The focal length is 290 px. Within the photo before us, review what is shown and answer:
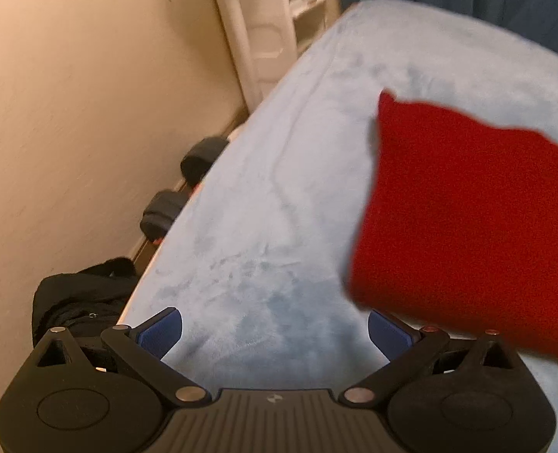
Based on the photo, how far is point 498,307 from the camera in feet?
0.532

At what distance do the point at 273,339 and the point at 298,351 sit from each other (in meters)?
0.022

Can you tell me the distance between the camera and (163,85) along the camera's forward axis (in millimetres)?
710

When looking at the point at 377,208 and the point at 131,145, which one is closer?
the point at 377,208

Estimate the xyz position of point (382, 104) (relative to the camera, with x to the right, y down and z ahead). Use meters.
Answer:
(0.122, -0.145, 0.302)

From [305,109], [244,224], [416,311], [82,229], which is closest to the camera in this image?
[416,311]

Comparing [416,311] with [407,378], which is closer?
[407,378]

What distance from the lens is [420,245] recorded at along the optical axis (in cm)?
20.2

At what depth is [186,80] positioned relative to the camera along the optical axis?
79.0 cm

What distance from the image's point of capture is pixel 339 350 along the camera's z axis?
0.625 feet

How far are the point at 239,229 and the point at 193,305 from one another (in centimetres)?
8.5

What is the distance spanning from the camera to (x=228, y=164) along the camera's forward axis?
1.110 ft

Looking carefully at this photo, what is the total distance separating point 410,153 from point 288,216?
0.451 ft

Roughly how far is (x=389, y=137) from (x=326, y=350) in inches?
8.49

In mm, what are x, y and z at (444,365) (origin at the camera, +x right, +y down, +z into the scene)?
(57, 47, 78)

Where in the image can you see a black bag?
(81,296)

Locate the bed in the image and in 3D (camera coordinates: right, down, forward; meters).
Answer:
(270,223), at (-0.008, -0.003, 0.273)

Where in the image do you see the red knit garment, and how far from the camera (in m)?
(478,230), 0.200 m

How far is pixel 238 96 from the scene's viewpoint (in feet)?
3.564

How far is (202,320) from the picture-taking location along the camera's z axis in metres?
0.221

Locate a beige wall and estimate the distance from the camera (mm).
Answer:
(73,138), 502 mm
